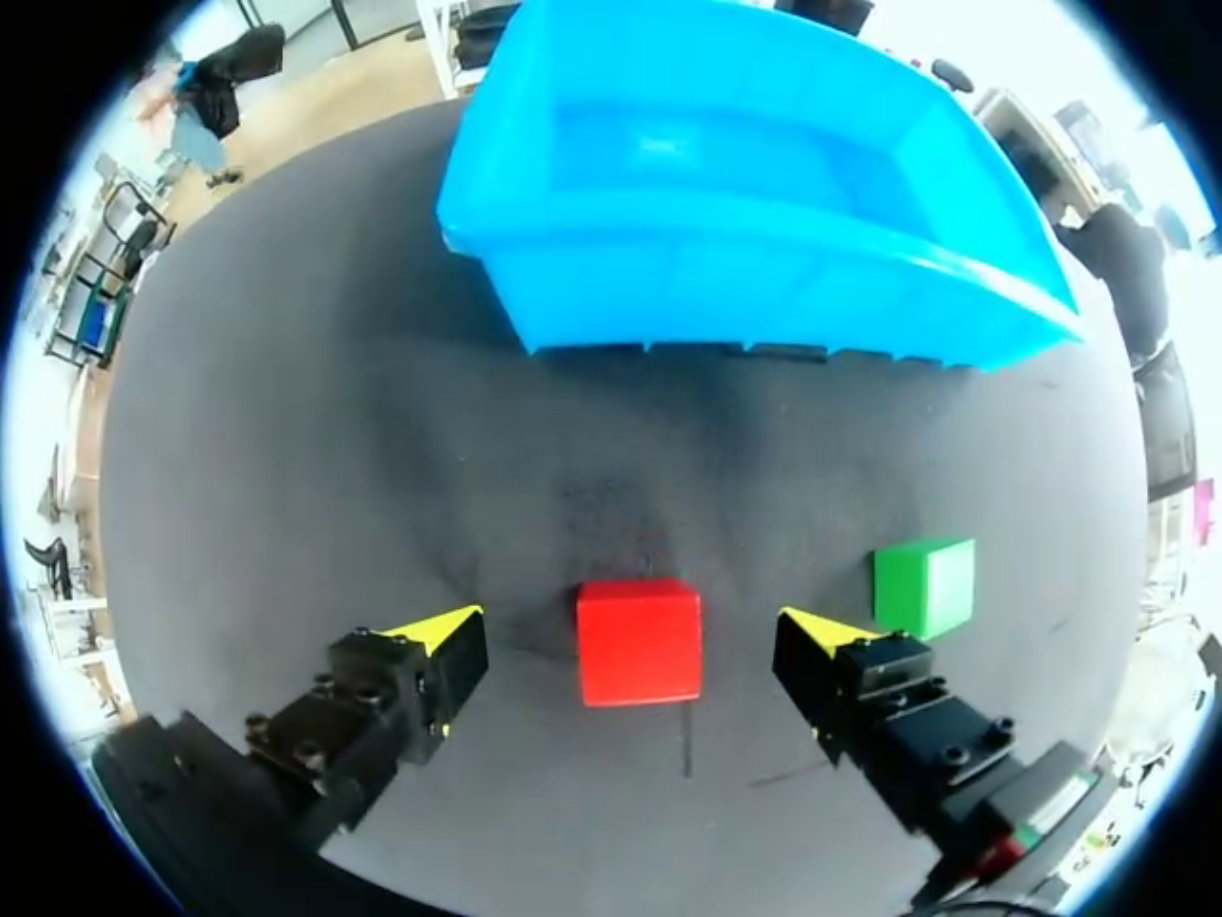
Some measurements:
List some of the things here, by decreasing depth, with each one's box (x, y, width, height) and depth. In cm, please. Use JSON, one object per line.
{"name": "green cube", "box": [874, 539, 100, 101], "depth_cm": 9.7}
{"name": "red cube", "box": [577, 579, 126, 128], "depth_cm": 9.1}

